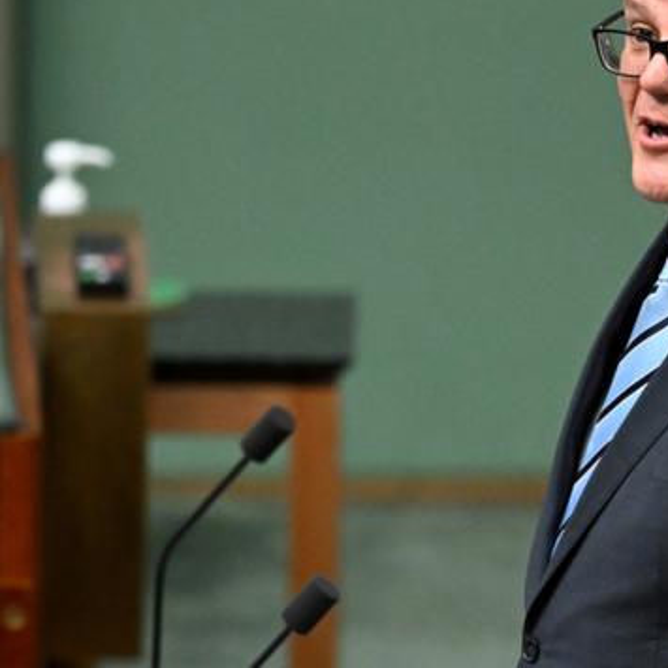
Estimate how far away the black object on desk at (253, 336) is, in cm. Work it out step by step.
Edge pixels: (150, 336), (356, 337)
Actual span ≈ 22.3 cm
Span in pixels = √((356 - 150)² + (337 - 336)²) = 206 px
Focal length ≈ 10030 px
Depth = focal length × actual span / span in pixels = 10030 × 22.3 / 206 = 1085.8 cm
